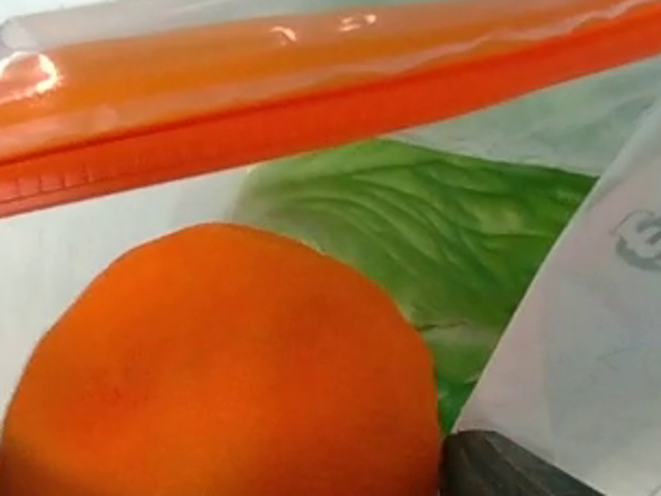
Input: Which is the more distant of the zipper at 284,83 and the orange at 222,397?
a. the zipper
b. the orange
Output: b
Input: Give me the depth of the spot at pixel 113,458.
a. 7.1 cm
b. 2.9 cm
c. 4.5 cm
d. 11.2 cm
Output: d
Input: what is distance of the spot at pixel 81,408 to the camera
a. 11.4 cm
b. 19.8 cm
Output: a
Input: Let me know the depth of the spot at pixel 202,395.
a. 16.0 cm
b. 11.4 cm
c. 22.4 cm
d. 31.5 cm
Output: b
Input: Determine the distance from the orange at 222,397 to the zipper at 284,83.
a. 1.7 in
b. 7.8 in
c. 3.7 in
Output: a
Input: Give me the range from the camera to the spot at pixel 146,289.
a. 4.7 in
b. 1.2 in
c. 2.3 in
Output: a
